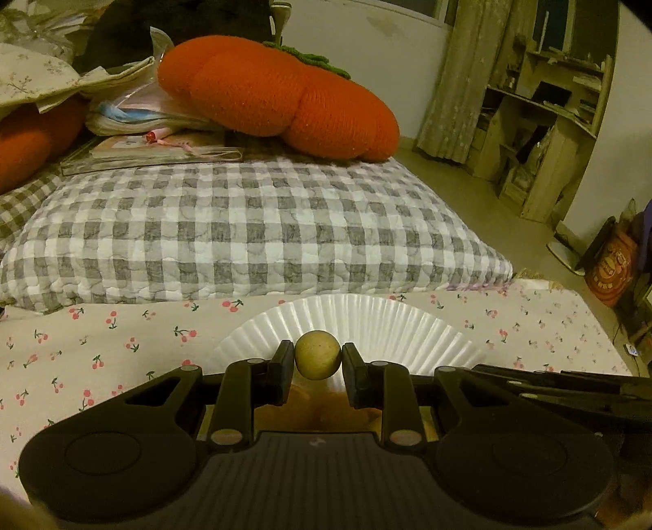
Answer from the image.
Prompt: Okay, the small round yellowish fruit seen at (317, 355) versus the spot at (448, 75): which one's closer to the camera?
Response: the small round yellowish fruit seen at (317, 355)

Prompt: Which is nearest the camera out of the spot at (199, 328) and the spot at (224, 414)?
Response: the spot at (224, 414)

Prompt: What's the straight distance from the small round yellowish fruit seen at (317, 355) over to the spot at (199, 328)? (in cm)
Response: about 12.3 centimetres

